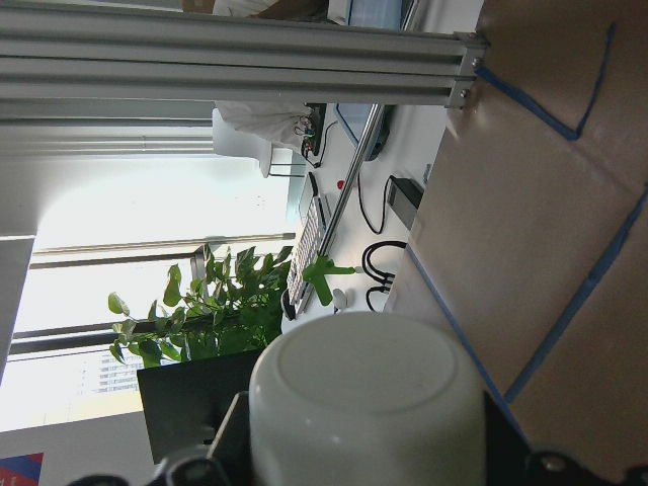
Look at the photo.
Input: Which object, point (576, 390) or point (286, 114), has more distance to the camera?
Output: point (286, 114)
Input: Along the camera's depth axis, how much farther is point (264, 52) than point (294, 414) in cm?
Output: 28.1
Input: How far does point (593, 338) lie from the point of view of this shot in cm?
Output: 35.9
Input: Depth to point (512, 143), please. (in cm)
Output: 42.7
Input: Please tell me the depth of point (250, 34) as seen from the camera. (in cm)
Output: 37.4
